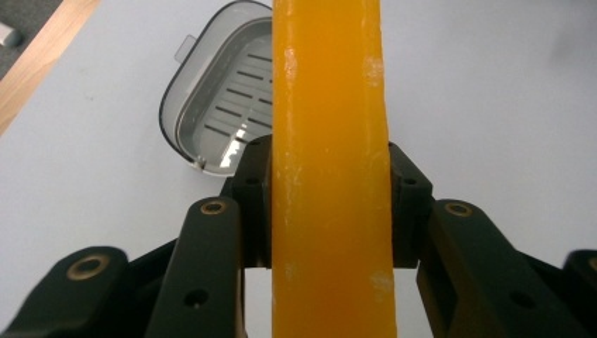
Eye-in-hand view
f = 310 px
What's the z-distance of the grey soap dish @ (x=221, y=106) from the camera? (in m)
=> 0.226 m.
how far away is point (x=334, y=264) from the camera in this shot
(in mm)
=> 76 mm.
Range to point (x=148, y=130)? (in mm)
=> 258 mm.
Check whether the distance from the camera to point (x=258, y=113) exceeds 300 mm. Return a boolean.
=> False
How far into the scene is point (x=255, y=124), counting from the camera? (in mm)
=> 211 mm.
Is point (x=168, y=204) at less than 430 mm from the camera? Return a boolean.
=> True
